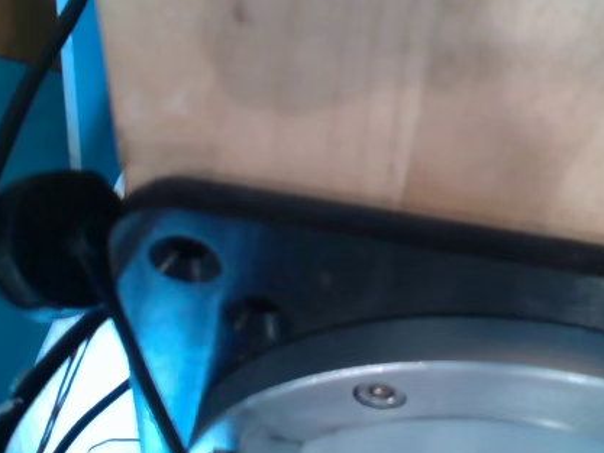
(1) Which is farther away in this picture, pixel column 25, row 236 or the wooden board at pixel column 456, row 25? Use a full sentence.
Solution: Of pixel column 25, row 236 and the wooden board at pixel column 456, row 25, the one farther from the camera is pixel column 25, row 236.
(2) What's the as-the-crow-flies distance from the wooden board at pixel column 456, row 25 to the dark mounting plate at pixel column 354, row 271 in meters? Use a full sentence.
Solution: Taking depth into account, the wooden board at pixel column 456, row 25 and the dark mounting plate at pixel column 354, row 271 are 0.047 metres apart.
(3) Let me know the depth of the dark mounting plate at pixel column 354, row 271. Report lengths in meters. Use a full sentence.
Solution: From the lens, the dark mounting plate at pixel column 354, row 271 is about 0.142 metres away.
